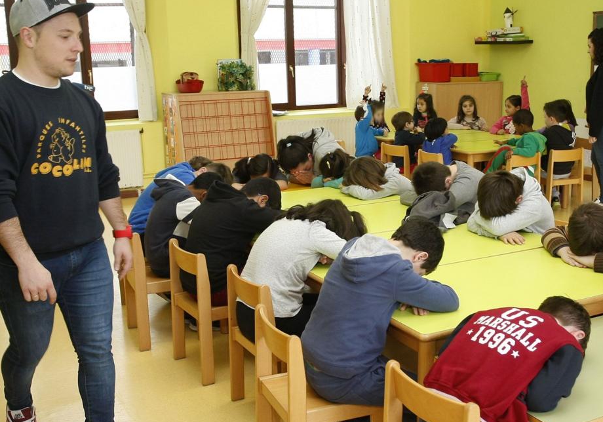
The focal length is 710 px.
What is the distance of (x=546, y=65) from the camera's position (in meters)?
8.10

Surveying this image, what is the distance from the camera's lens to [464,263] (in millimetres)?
2866

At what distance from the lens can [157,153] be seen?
7654 millimetres

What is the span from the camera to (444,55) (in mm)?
8785

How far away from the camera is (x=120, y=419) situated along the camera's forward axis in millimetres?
2947

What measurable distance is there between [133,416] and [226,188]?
1.08 metres

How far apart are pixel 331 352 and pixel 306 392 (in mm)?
167

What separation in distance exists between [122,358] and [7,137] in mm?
1793

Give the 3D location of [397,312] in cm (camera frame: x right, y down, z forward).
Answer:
(31, 33, 232)

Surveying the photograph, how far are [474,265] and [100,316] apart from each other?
1.44m

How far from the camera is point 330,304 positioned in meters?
2.24

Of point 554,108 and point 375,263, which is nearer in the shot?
point 375,263

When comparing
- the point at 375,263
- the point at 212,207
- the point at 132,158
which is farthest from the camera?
the point at 132,158

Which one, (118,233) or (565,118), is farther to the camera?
(565,118)

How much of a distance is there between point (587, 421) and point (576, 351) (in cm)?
18

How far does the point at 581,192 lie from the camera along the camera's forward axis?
669 centimetres

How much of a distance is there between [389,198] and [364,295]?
204cm

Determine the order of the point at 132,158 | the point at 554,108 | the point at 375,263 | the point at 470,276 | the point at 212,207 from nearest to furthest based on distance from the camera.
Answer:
the point at 375,263 < the point at 470,276 < the point at 212,207 < the point at 554,108 < the point at 132,158

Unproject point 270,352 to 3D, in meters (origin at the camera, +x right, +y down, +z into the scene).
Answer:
(-0.11, 0.49, 2.49)

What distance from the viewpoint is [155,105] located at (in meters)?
7.63

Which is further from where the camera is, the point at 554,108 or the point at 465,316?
the point at 554,108

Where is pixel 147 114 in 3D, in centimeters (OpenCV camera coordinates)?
(-161, -101, 759)

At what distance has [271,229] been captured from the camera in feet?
9.48
